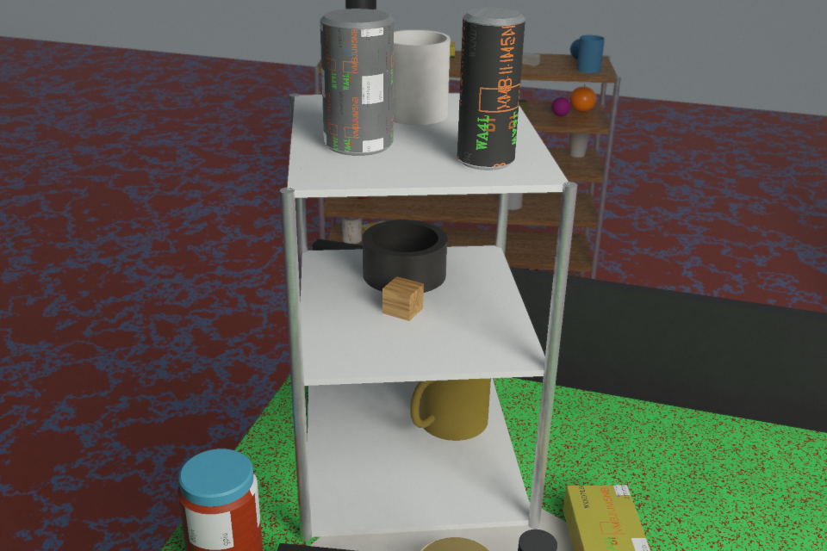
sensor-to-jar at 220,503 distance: 0.84 meters.
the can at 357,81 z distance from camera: 0.79 meters.
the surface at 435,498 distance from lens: 0.99 meters.
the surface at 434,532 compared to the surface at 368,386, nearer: The surface at 434,532.
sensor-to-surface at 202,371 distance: 2.56 meters.
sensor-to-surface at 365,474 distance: 1.02 meters.
